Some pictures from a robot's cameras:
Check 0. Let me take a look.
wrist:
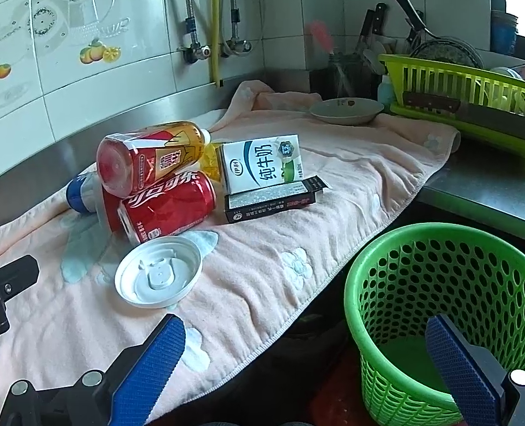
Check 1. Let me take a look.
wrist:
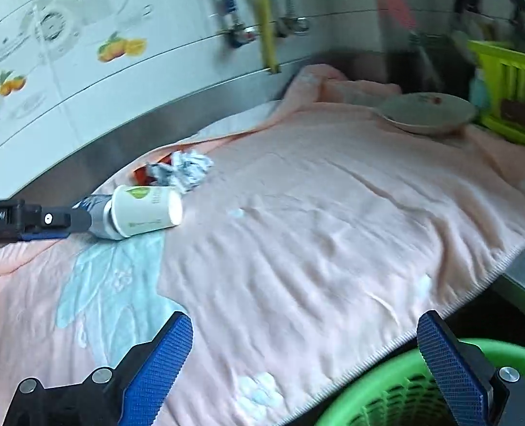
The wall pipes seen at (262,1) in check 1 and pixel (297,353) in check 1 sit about 648 millimeters from each other.
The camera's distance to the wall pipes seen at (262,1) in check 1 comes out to 524 millimeters.
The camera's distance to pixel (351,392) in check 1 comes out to 199 millimeters.
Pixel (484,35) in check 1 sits 408 millimeters from the camera.
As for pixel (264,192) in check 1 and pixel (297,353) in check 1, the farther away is pixel (264,192) in check 1.
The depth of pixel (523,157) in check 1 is 268 millimeters.
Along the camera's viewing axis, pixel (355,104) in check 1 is 602 millimeters out.
